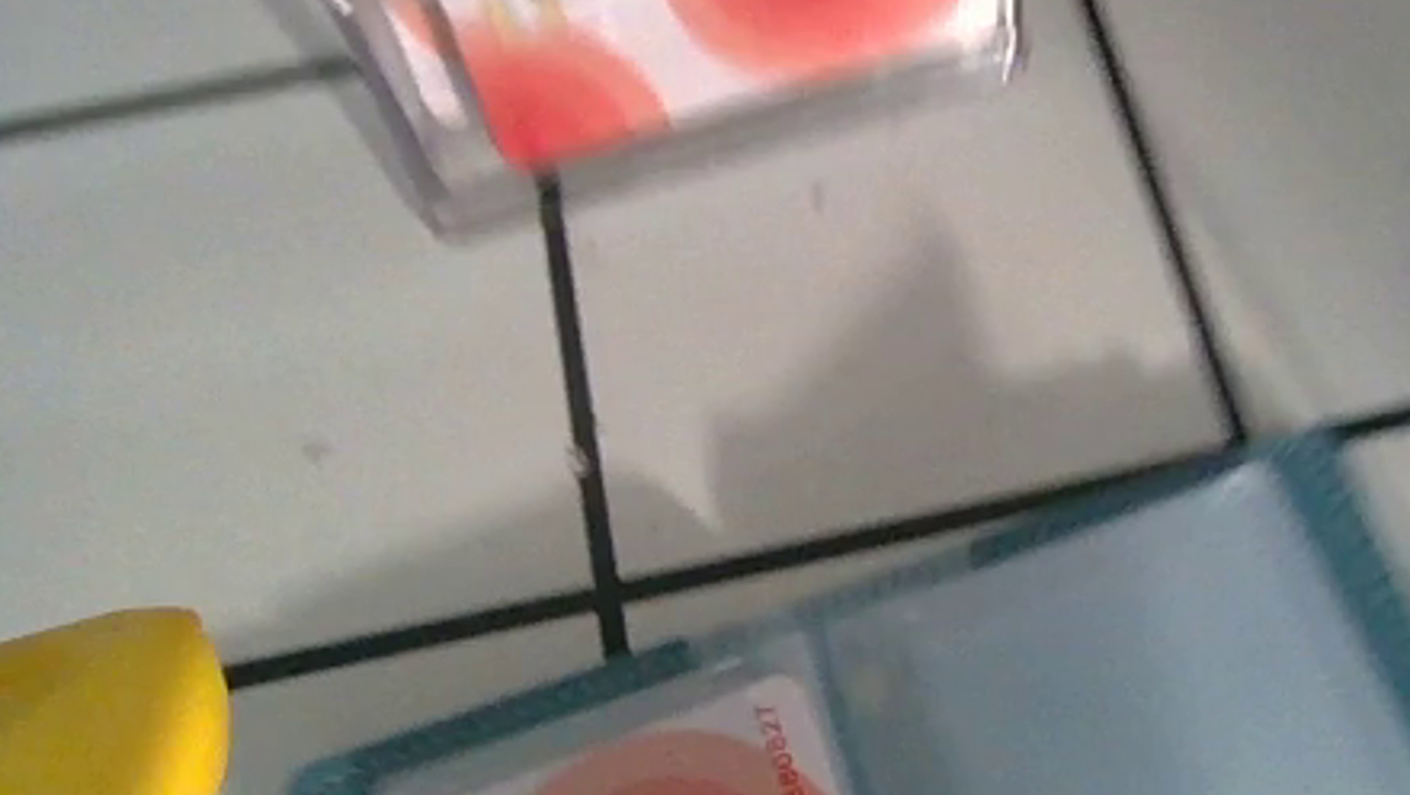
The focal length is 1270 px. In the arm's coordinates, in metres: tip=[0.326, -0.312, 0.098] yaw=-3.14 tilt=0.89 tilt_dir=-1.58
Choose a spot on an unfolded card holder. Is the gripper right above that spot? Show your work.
Unfolded card holder: at (1152, 726)
Going straight down, the gripper lands at: (828, 729)
Error right in the image ≈ 0.045 m
Error up in the image ≈ 0.001 m
Image right, in the arm's axes = (cos(yaw), sin(yaw)) = (cos(-3.14), sin(-3.14)) = (-1.000, -0.002)
Image up, in the arm's axes = (-sin(yaw), cos(yaw)) = (0.002, -1.000)
Move = error right * image right + error up * image up = 0.045 * (-1.000, -0.002) + 0.001 * (0.002, -1.000) = (-0.045, -0.001) m
Target = tip + move = (0.326, -0.312) + (-0.045, -0.001) = (0.281, -0.313) m
Distance to move = sqrt((-0.045)^2 + (-0.001)^2) = 0.045 m
Lined up (within 0.02 m)? 0.045 >= 0.02, so no
